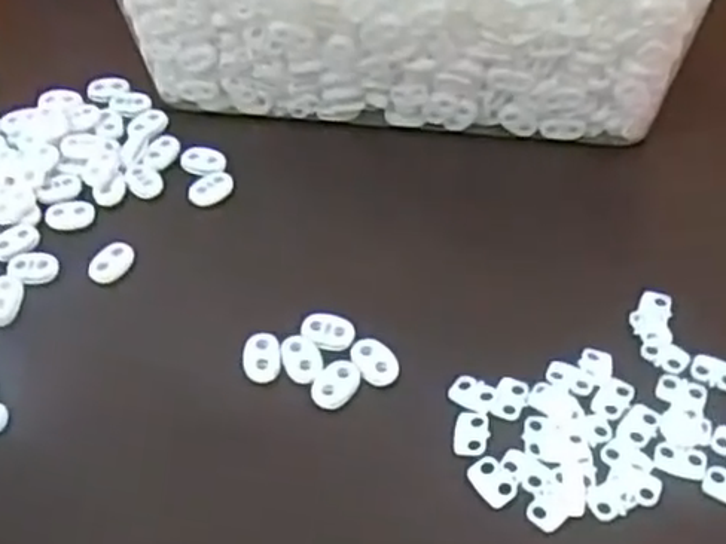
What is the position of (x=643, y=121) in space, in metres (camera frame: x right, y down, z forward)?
(0.136, -0.073, 0.461)

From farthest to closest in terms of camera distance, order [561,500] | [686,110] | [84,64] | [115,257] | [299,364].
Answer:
[84,64], [686,110], [115,257], [299,364], [561,500]

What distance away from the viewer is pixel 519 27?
1.358 feet

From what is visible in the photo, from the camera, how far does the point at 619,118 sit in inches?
18.16

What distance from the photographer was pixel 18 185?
17.51 inches

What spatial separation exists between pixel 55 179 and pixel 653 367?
0.943ft

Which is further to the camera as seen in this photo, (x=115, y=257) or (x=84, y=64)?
(x=84, y=64)

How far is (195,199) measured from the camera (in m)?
0.447

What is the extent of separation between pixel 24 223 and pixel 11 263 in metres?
0.026

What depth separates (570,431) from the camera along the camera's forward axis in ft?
1.185

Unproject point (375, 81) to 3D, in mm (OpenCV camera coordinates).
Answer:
(6, -93, 460)

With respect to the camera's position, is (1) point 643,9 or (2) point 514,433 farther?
(1) point 643,9

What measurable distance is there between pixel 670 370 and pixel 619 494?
0.063 m

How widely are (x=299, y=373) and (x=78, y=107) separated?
0.203 meters

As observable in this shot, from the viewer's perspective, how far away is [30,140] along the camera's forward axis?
465 millimetres

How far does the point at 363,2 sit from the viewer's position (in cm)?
41.8

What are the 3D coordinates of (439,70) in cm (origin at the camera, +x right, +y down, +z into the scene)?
(3.6, -9.5, 44.7)

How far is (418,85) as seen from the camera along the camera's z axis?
45.7 centimetres

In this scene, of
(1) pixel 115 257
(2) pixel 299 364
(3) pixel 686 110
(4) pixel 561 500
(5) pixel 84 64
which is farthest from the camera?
(5) pixel 84 64

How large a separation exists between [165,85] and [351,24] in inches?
4.45

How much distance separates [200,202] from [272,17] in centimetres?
9.4

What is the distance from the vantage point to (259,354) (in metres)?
0.384

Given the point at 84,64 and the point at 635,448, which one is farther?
the point at 84,64
